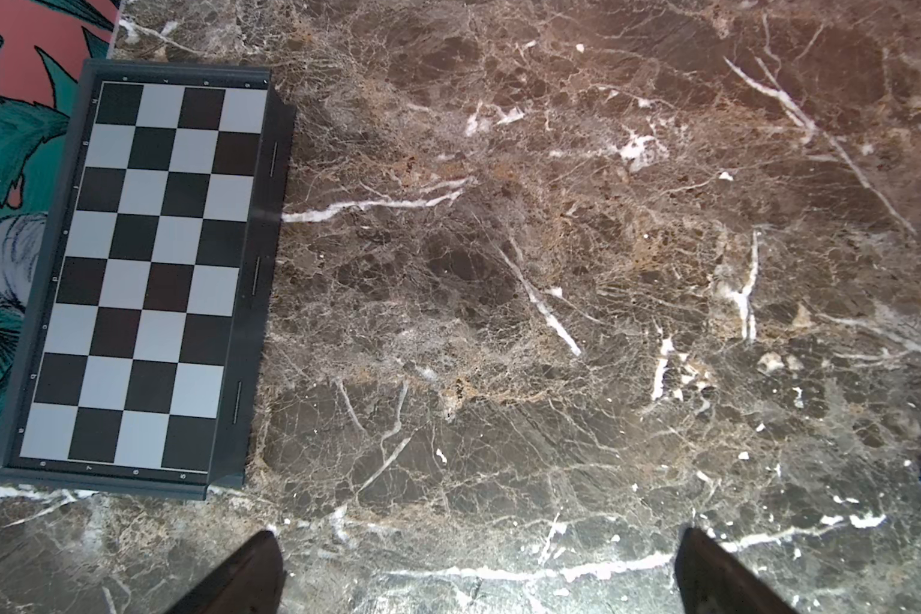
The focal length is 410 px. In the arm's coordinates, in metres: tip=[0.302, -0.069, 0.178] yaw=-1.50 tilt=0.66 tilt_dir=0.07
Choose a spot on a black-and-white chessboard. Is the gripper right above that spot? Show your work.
Black-and-white chessboard: pixel (138, 356)
Spot straight below the gripper: (475, 459)
Offset right in the image ≈ -0.194 m
Offset up in the image ≈ 0.058 m
Image right, in the arm's axes = (cos(yaw), sin(yaw)) = (cos(-1.50), sin(-1.50)) = (0.071, -0.997)
Image up, in the arm's axes = (-sin(yaw), cos(yaw)) = (0.997, 0.071)
Move = offset right × image right + offset up × image up = -0.194 × (0.071, -0.997) + 0.058 × (0.997, 0.071) = (0.044, 0.198) m
Goal = tip + move = (0.302, -0.069) + (0.044, 0.198) = (0.346, 0.129) m
Length of the move = √(0.044² + 0.198²) = 0.203 m
Lined up (within 0.02 m)? 0.203 ≥ 0.02, so no
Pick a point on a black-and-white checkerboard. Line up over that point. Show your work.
Black-and-white checkerboard: pixel (126, 391)
Spot straight below the gripper: (475, 459)
Offset right in the image ≈ -0.199 m
Offset up in the image ≈ 0.040 m
Image right, in the arm's axes = (cos(yaw), sin(yaw)) = (cos(-1.50), sin(-1.50)) = (0.071, -0.997)
Image up, in the arm's axes = (-sin(yaw), cos(yaw)) = (0.997, 0.071)
Move = offset right × image right + offset up × image up = -0.199 × (0.071, -0.997) + 0.040 × (0.997, 0.071) = (0.026, 0.201) m
Goal = tip + move = (0.302, -0.069) + (0.026, 0.201) = (0.328, 0.132) m
Length of the move = √(0.026² + 0.201²) = 0.203 m
Lined up before moving (within 0.02 m)? 0.203 ≥ 0.02, so no
